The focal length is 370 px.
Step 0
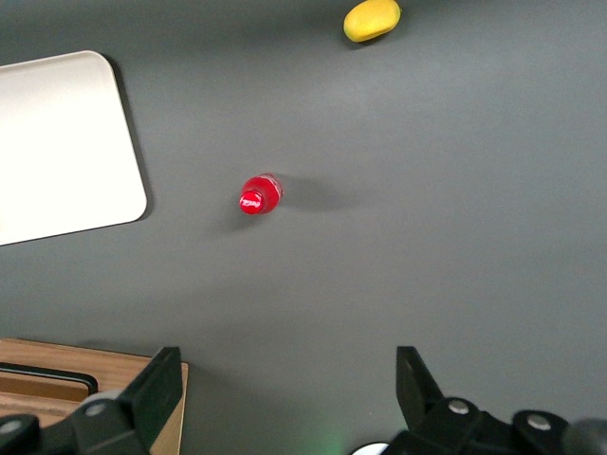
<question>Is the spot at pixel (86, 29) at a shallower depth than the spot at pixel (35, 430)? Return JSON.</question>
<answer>{"estimate": false}</answer>
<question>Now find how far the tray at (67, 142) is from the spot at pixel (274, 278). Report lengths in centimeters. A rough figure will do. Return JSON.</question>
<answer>{"estimate_cm": 39}</answer>
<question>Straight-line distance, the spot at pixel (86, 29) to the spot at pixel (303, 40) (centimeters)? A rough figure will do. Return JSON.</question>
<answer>{"estimate_cm": 32}</answer>
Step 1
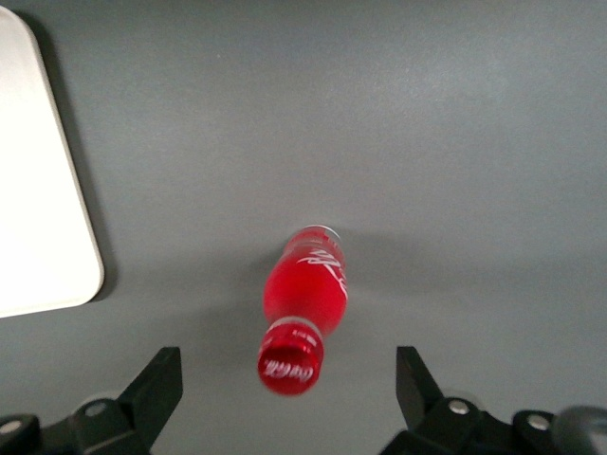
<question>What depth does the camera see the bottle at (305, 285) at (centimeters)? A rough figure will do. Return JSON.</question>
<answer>{"estimate_cm": 20}</answer>
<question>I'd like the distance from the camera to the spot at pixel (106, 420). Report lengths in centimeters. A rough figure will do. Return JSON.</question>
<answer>{"estimate_cm": 9}</answer>
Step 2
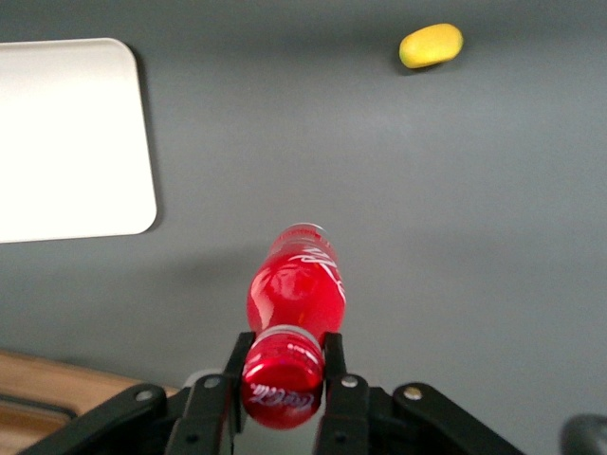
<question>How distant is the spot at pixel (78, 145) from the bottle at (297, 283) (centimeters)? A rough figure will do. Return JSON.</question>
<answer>{"estimate_cm": 48}</answer>
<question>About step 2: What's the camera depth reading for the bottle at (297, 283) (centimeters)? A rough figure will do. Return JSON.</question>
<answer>{"estimate_cm": 17}</answer>
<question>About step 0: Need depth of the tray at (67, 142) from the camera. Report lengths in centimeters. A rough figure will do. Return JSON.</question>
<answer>{"estimate_cm": 57}</answer>
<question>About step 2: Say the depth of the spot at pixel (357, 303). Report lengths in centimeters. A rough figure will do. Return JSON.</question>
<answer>{"estimate_cm": 58}</answer>
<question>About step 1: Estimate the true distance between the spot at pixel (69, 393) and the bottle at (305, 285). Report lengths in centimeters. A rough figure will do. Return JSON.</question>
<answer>{"estimate_cm": 31}</answer>
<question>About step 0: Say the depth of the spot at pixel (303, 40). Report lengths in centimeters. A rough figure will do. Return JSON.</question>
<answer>{"estimate_cm": 55}</answer>
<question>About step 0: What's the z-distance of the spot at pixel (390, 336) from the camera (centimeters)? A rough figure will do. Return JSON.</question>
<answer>{"estimate_cm": 65}</answer>
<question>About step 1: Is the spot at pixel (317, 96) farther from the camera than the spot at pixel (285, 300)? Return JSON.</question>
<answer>{"estimate": true}</answer>
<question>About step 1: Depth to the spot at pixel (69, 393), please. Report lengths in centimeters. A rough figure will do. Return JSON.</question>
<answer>{"estimate_cm": 36}</answer>
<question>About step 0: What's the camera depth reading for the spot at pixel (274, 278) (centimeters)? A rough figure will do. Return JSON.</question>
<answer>{"estimate_cm": 63}</answer>
